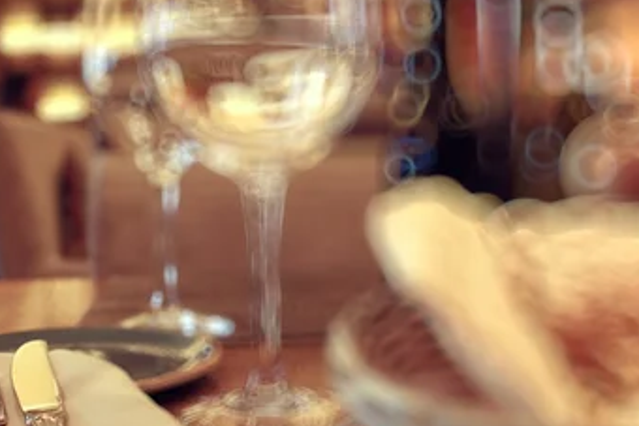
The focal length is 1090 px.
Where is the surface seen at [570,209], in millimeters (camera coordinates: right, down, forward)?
(87, -1, 377)

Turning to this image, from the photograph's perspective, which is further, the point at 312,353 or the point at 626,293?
the point at 312,353

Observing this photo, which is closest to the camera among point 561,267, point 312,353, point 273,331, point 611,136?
point 561,267

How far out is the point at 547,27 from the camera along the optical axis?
5339mm

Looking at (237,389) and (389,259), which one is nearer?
(389,259)

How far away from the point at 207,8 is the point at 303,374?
196 mm

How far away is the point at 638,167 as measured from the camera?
2.38 m

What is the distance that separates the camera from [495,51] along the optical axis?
17.3 ft

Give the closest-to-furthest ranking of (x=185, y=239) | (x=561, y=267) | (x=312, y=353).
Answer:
(x=561, y=267)
(x=312, y=353)
(x=185, y=239)

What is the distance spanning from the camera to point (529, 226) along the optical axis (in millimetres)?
337

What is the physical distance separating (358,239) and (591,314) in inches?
28.6

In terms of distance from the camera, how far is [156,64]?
0.52m

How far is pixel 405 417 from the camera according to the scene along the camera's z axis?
0.21 metres

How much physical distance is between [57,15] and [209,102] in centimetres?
531

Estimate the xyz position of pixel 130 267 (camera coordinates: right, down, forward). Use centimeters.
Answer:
(-19, 5, 107)

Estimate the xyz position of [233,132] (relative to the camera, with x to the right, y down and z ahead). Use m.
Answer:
(-0.04, -0.04, 0.52)

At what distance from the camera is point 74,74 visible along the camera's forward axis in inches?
219

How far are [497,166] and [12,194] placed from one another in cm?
314

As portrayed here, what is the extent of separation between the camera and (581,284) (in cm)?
29

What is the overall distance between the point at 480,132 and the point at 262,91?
4.59 meters

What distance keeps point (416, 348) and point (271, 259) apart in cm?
27

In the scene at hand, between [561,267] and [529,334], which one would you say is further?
[561,267]

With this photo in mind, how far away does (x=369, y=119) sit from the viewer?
2152 millimetres
